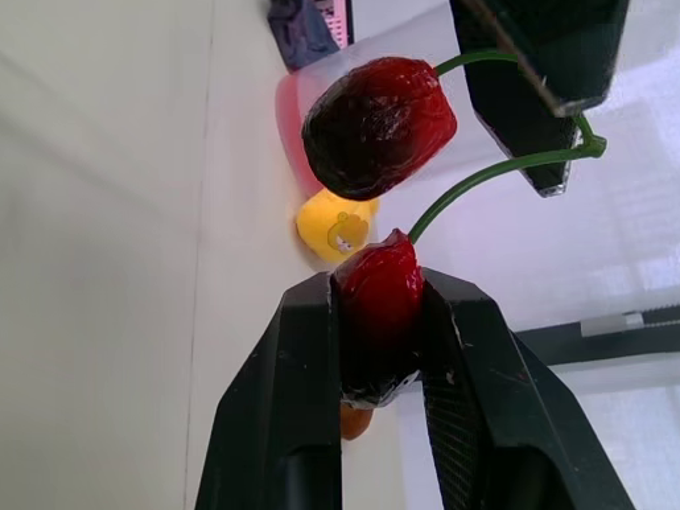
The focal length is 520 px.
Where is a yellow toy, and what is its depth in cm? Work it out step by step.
Position in the image: (332, 223)
Endpoints: (296, 219), (367, 233)
Span in pixels = sqrt((367 - 296)^2 + (233 - 219)^2) = 72 px
True span ≈ 7.7 cm
Distance from the camera = focal length * true span / span in pixels = 520 * 7.7 / 72 = 55.6 cm
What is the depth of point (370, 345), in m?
0.084
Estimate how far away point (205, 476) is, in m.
0.059
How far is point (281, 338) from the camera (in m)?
0.072
